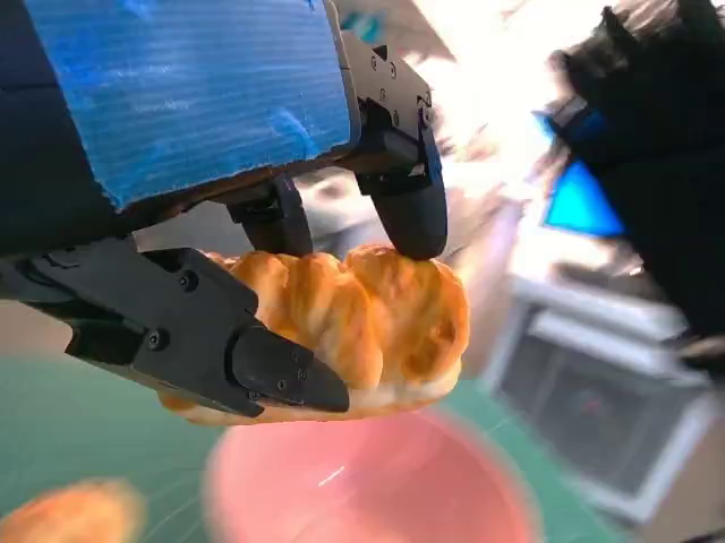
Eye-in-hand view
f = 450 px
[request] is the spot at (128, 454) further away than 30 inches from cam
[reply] no
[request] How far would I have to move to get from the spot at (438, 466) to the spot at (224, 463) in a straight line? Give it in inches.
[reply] The estimated distance from the spot at (224, 463) to the spot at (438, 466) is 6.1 inches.
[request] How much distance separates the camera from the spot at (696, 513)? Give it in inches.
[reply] The estimated depth of the spot at (696, 513) from the camera is 55.8 inches.
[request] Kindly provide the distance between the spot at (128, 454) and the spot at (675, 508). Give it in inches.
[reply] The distance from the spot at (128, 454) to the spot at (675, 508) is 67.8 inches.
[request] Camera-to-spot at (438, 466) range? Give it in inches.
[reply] Measured from the camera, the spot at (438, 466) is 13.1 inches away.
